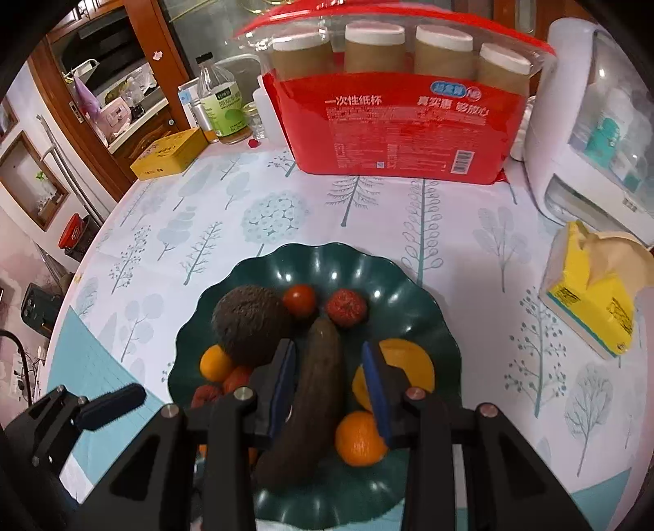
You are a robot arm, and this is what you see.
Query: Relative to the camera, is the surface at (229, 337) nearer than the surface at (347, 164)? True or false?
Result: true
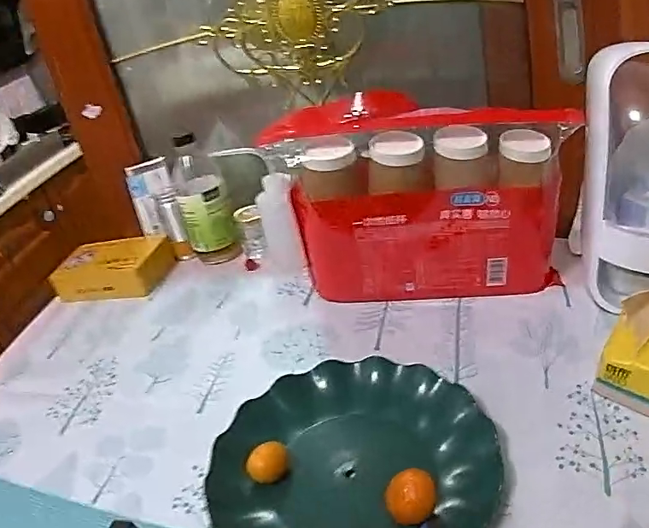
Query: Relative to the camera, is the surface at (118, 12) nearer than the surface at (381, 513)? True or false?
Result: false
